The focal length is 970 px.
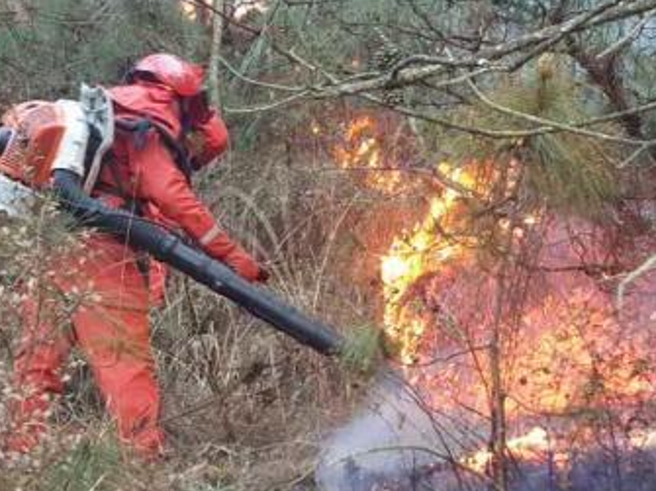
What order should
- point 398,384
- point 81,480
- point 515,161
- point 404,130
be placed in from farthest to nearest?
point 404,130 > point 398,384 > point 515,161 > point 81,480

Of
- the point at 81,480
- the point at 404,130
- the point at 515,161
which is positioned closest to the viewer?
the point at 81,480

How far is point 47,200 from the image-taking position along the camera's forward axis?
9.59ft

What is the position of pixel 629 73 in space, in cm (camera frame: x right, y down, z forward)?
(160, -91, 508)

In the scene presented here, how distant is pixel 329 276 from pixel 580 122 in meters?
2.90

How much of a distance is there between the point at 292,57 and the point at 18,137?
1622mm

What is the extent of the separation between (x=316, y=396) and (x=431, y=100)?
1.91 m

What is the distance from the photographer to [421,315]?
507 centimetres

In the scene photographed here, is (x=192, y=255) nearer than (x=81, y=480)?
No

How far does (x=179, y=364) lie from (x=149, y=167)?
1.66 metres

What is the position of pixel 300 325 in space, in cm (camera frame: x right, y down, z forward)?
(-12, 36, 439)

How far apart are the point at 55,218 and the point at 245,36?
12.2ft

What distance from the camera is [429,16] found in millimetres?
5030

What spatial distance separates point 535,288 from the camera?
15.9ft

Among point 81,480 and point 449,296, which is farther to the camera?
point 449,296

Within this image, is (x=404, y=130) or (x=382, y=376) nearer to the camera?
(x=382, y=376)

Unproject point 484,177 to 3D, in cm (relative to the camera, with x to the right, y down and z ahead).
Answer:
(69, -30, 421)

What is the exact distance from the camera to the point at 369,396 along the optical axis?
210 inches

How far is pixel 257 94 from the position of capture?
7.11 m

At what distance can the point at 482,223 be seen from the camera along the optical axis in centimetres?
440

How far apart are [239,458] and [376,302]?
1.27 m

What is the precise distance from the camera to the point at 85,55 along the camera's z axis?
7.41 metres

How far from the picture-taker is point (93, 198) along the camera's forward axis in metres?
4.65
